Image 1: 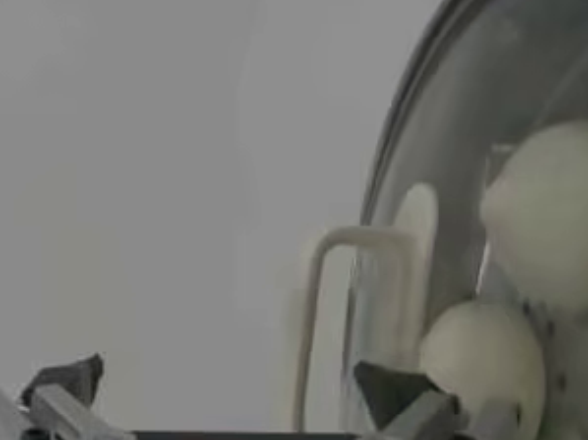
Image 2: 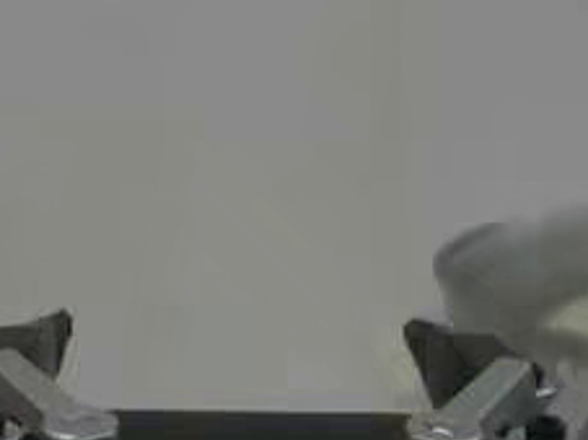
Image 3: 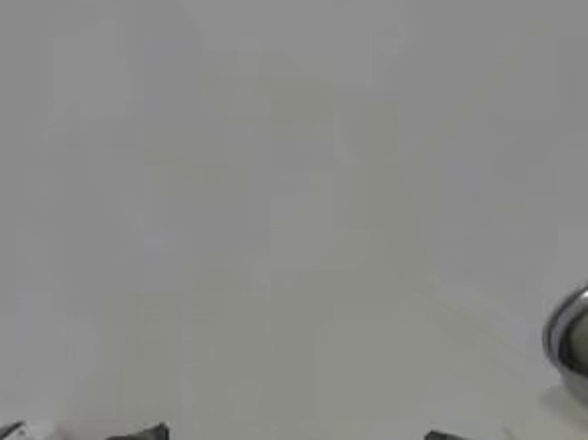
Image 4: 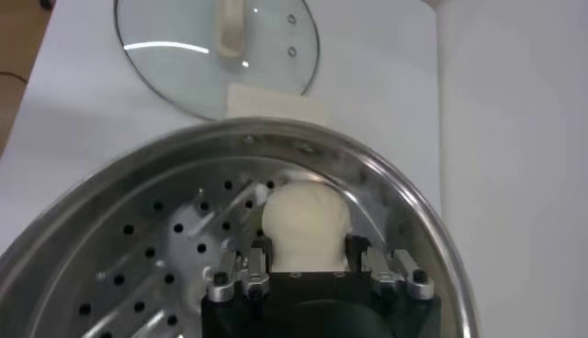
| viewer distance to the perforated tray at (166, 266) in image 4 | 218 mm. |
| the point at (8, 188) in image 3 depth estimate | 735 mm. |
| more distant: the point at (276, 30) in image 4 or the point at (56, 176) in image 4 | The point at (276, 30) in image 4. |
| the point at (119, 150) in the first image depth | 580 mm. |
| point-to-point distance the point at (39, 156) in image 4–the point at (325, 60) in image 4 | 399 mm. |
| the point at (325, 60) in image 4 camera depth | 489 mm. |
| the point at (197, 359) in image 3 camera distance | 723 mm. |
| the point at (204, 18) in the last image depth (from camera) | 436 mm. |
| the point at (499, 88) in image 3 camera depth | 689 mm. |
